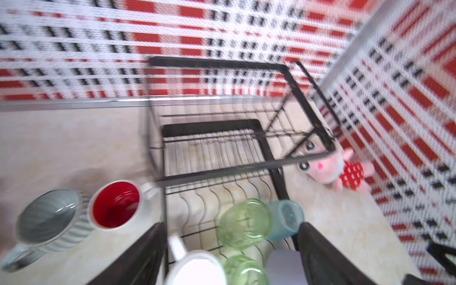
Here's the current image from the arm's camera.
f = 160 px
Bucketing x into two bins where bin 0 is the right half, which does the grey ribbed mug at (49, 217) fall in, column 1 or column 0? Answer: column 1
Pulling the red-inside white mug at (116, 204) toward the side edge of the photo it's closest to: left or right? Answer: left
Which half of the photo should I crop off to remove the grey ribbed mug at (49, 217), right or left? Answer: left
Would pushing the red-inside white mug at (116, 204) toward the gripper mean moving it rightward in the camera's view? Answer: yes
